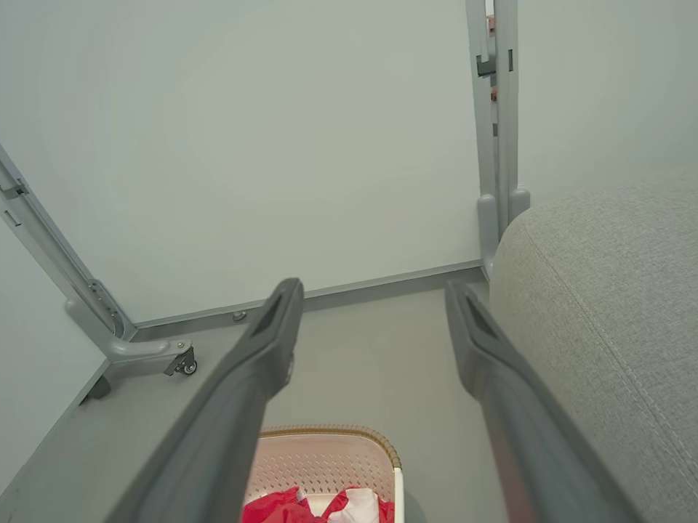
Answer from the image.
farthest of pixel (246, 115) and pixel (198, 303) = Pixel (198, 303)
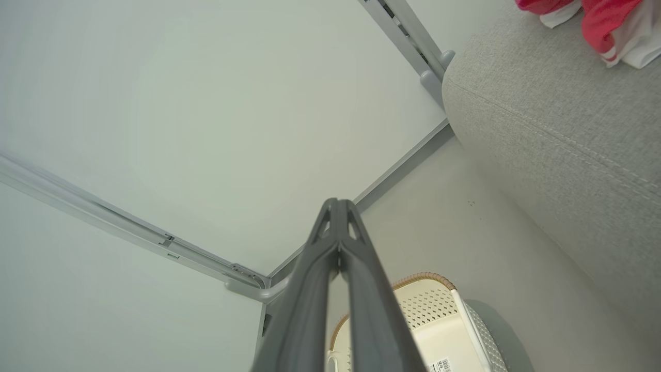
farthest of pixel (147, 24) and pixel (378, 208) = Pixel (378, 208)
